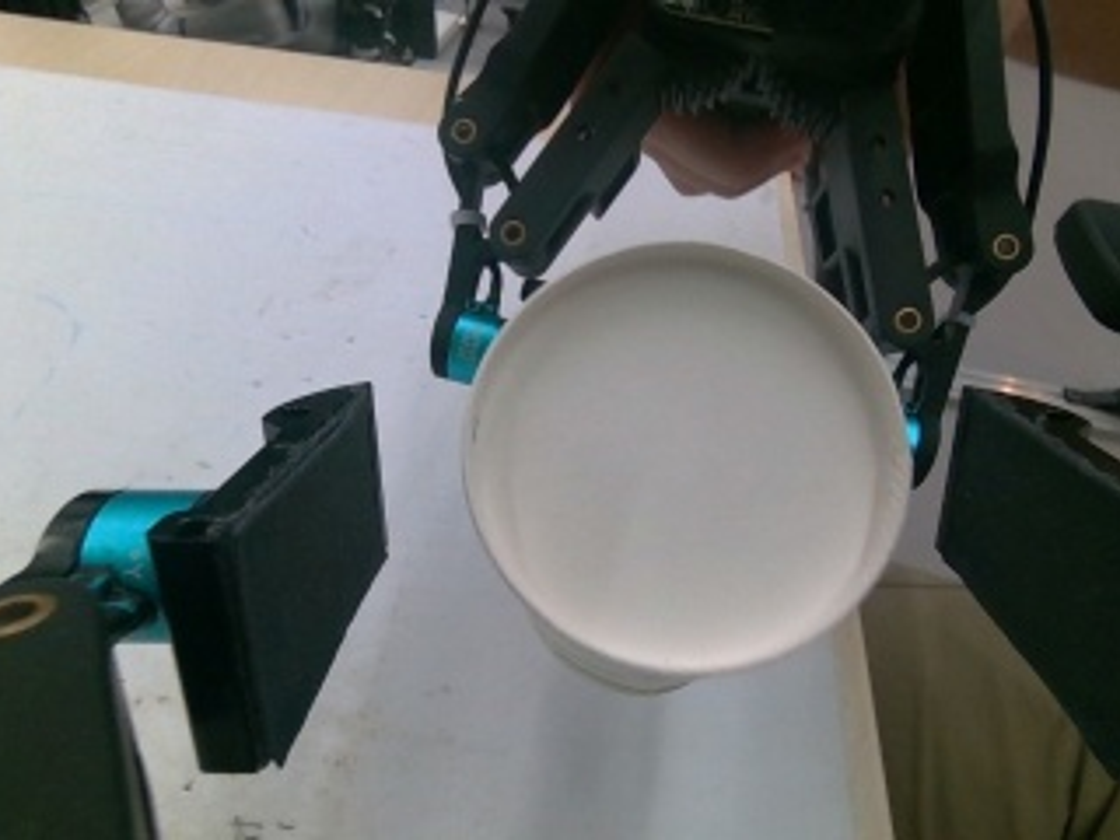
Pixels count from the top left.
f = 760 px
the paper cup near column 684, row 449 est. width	5.1 centimetres
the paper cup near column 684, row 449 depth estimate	9.0 centimetres
